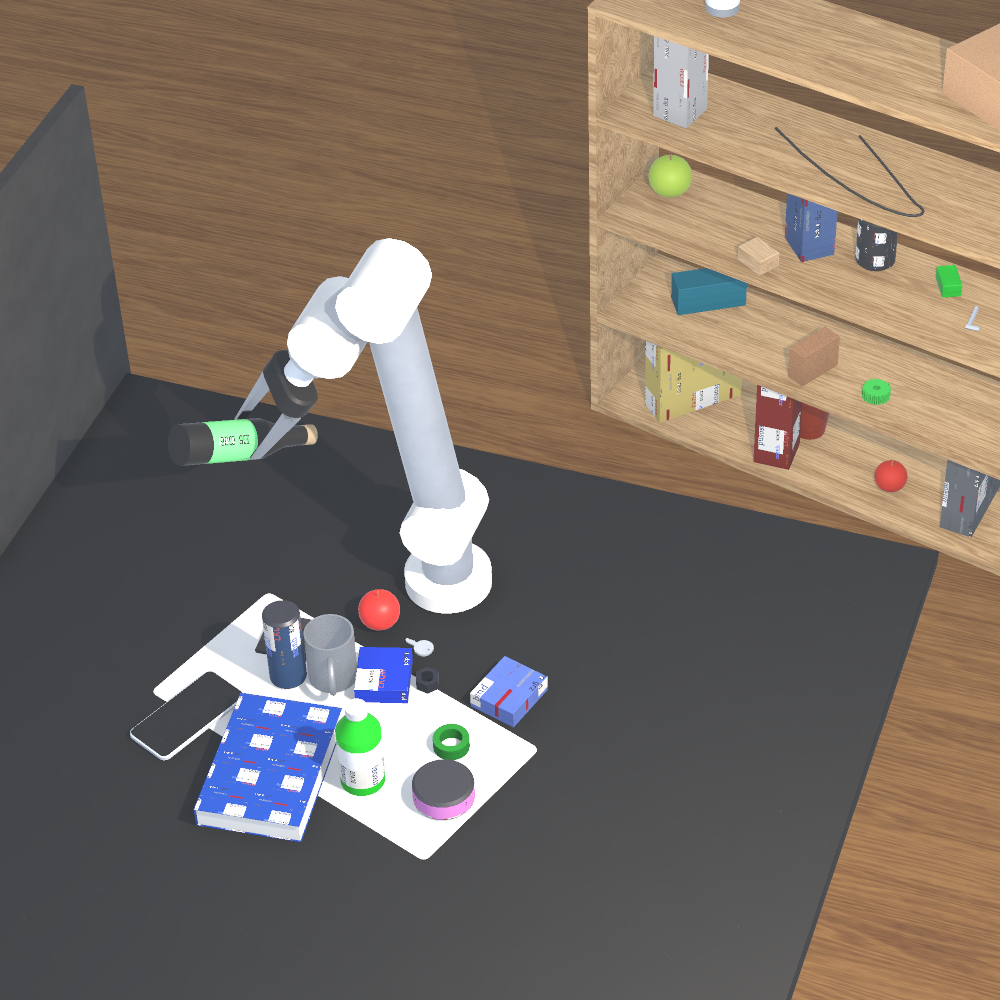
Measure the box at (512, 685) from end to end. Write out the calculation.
True size ≈ 9.1 cm
Endpoints: (487, 714), (529, 668)
Apparent size = √((529 - 487)² + (714 - 668)²) = 62 px
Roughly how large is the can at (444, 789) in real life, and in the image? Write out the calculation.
True size ≈ 8.4 cm
Endpoints: (412, 789), (474, 789)
Apparent size = 474 - 412 = 62 px
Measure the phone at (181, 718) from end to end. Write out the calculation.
True size ≈ 15.7 cm
Endpoints: (145, 747), (229, 682)
Apparent size = √((229 - 145)² + (747 - 682)²) = 106 px
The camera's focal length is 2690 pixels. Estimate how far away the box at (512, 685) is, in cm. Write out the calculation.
Distance = focal length × true size / apparent size = 2690 × 9.1 / 62 = 394.8 cm
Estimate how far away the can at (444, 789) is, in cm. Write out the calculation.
Distance = focal length × true size / apparent size = 2690 × 8.4 / 62 = 364.5 cm
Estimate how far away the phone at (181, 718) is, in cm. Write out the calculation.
Distance = focal length × true size / apparent size = 2690 × 15.7 / 106 = 398.4 cm
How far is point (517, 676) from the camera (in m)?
3.79
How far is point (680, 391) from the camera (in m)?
5.14
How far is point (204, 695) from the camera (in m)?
3.80
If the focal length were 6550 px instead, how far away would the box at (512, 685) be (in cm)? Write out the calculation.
Distance = focal length × true size / apparent size = 6550 × 9.1 / 62 = 961.4 cm
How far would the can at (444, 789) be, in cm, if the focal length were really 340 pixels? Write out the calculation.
Distance = focal length × true size / apparent size = 340 × 8.4 / 62 = 46.1 cm
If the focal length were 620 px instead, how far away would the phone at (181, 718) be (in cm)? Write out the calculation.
Distance = focal length × true size / apparent size = 620 × 15.7 / 106 = 91.8 cm
